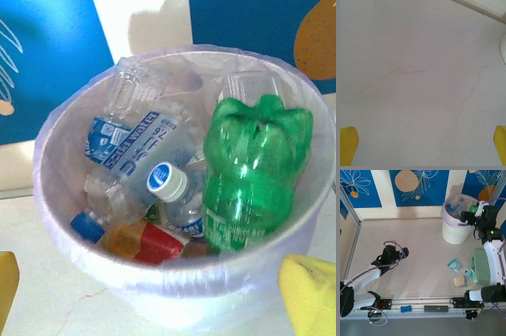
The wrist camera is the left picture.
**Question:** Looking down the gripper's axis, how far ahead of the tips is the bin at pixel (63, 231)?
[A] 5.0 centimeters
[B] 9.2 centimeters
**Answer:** B

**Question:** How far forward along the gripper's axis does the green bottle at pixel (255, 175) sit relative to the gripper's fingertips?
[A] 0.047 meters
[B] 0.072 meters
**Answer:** B

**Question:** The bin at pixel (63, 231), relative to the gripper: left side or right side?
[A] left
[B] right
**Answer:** A

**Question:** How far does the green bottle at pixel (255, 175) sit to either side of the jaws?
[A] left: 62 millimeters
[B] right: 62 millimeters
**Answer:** B

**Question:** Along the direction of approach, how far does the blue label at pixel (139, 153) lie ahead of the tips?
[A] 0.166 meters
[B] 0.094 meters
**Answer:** A

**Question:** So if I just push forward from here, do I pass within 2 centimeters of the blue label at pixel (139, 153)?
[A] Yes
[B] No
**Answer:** B

